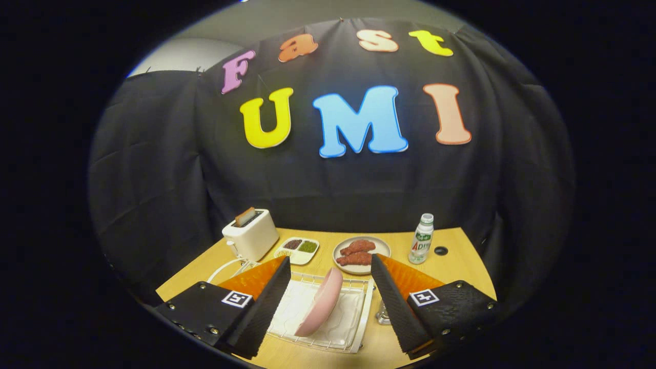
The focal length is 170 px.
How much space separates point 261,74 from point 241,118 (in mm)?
319

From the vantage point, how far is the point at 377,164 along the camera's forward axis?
0.647 m

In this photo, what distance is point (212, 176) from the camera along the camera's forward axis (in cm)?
87.8

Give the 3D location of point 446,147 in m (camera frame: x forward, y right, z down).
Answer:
(0.538, 0.448, -0.198)

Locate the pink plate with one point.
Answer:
(320, 303)

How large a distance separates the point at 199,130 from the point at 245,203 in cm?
68.6

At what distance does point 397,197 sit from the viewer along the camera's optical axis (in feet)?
2.158

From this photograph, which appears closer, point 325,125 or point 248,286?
point 248,286

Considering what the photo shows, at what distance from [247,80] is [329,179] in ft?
2.736

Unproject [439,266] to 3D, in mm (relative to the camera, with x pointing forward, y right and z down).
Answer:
(407, 341, 278)

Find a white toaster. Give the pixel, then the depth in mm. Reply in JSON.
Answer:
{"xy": [251, 237], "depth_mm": 553}

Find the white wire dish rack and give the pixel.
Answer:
(365, 318)

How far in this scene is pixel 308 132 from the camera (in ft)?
2.252

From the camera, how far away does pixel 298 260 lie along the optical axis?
55.2cm

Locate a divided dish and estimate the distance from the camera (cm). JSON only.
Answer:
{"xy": [297, 249], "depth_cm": 61.8}

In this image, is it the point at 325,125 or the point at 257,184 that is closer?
the point at 325,125

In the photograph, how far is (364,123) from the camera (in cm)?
61.3

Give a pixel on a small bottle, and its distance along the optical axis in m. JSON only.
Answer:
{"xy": [422, 239], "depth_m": 0.408}

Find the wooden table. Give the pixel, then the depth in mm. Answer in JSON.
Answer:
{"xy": [461, 266], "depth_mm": 368}

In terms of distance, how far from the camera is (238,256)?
532 mm

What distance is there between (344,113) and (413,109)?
0.285m

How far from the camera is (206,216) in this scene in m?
0.910

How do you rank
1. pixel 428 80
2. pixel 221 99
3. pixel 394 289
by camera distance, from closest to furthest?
pixel 394 289 → pixel 428 80 → pixel 221 99
